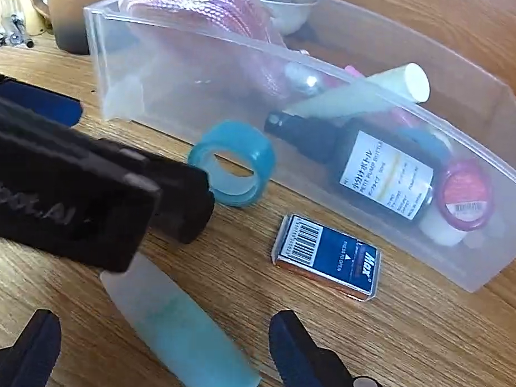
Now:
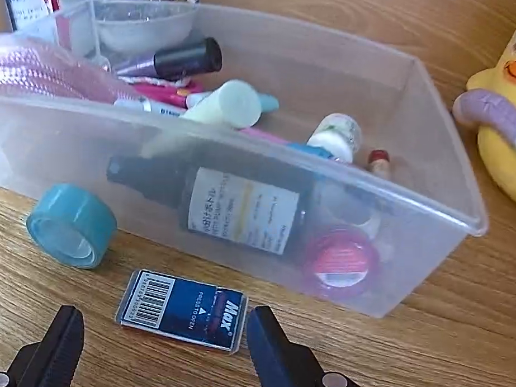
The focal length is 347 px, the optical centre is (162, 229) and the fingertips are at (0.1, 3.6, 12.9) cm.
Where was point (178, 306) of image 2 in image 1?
[327, 250]
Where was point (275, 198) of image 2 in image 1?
[417, 169]
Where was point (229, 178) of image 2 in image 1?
[382, 144]
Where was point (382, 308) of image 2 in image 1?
[473, 285]
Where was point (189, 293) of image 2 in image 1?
[336, 241]
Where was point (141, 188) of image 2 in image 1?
[296, 143]
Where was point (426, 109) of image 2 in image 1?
out of view
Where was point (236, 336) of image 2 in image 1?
[374, 283]
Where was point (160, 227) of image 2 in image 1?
[304, 181]
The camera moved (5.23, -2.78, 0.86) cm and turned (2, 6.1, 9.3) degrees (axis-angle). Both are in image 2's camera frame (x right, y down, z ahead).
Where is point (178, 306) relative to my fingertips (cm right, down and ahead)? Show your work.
Match in image 1: (327, 250)
Lens distortion: too large to triangulate
Estimated depth ≈ 13.9 cm
Right of the camera = (x - centre x) · depth / focal length = (178 - 162) · 13.9 / 347 = 0.6 cm
Down from the camera = (y - centre y) · depth / focal length = (306 - 229) · 13.9 / 347 = 3.1 cm
From the fingertips = (right, down, depth) - fingertips = (0.6, 3.1, 13.9) - (0.1, 3.6, 12.9) = (0.5, -0.5, 1.0) cm
Between the fingers? maybe
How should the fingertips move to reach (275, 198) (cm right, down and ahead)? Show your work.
Match in image 1: (417, 169)
Lens distortion: too large to triangulate
Estimated depth ≈ 11.1 cm
Right of the camera ≈ 3.8 cm
Down from the camera ≈ -1.1 cm
From the fingertips = (right, down, depth) - fingertips = (3.8, -1.1, 11.1) - (0.1, 3.6, 12.9) = (3.7, -4.7, -1.8) cm
Between the fingers? no
